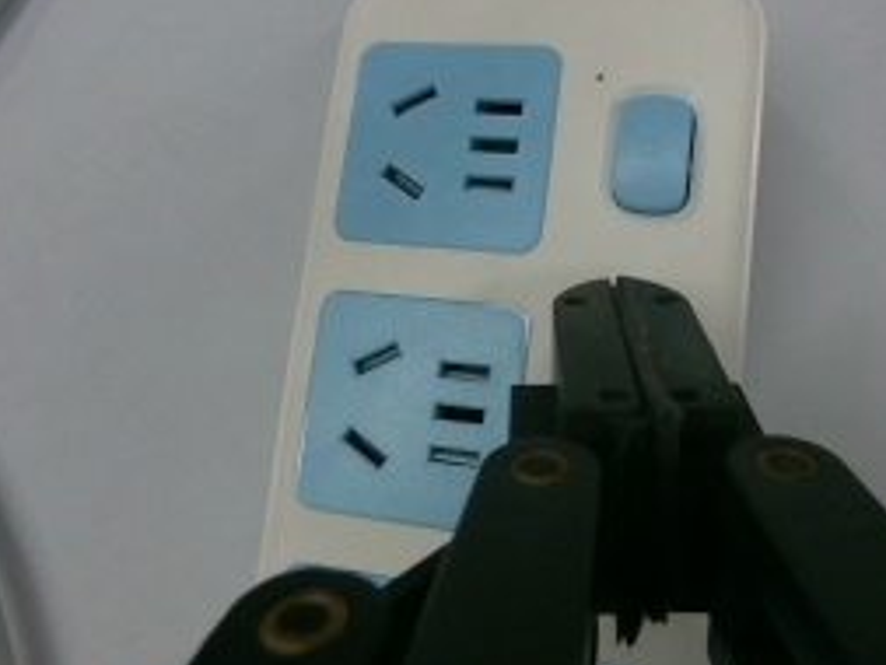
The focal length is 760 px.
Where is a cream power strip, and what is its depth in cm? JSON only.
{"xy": [688, 29], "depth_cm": 11.6}
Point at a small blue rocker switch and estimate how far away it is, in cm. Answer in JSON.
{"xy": [653, 155], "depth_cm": 11.3}
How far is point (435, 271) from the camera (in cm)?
11.7
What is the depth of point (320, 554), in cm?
11.3
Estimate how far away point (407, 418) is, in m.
0.114
